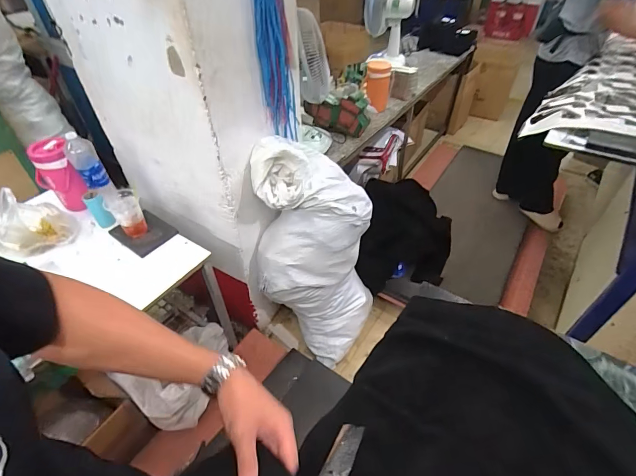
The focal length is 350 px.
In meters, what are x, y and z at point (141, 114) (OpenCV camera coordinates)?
(-0.605, -0.424, 1.212)

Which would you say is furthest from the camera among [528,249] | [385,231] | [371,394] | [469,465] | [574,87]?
[528,249]

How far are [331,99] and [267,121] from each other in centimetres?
52.6

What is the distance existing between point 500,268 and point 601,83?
0.967 m

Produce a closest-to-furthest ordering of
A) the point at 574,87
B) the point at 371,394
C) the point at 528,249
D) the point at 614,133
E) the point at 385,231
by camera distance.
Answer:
1. the point at 371,394
2. the point at 614,133
3. the point at 574,87
4. the point at 385,231
5. the point at 528,249

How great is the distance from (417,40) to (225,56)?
1.838 meters

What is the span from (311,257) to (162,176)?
2.195ft

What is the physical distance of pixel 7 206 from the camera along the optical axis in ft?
3.553

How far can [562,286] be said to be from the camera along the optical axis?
6.313 ft

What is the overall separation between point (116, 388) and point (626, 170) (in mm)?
2550

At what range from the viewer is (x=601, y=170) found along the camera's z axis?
228.4cm

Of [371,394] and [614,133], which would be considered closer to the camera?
[371,394]

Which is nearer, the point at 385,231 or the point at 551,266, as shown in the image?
the point at 385,231

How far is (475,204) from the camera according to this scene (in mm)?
2152

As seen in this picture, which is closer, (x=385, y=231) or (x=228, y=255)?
(x=228, y=255)

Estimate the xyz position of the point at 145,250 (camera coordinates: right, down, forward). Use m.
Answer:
(-0.609, 0.045, 1.243)

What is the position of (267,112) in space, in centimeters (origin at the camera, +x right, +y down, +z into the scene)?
(-17.3, -42.9, 121.8)

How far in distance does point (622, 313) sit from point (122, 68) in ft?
5.823

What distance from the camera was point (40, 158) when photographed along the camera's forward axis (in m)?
1.219

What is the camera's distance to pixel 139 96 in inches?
44.98

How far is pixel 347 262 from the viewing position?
4.457 feet

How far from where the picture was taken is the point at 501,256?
195.3 cm

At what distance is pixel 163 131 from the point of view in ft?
3.990
